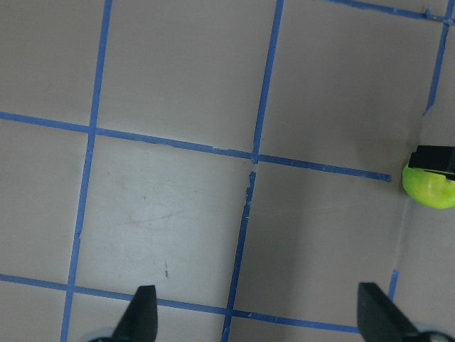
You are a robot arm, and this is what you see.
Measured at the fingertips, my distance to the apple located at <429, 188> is 372 mm.
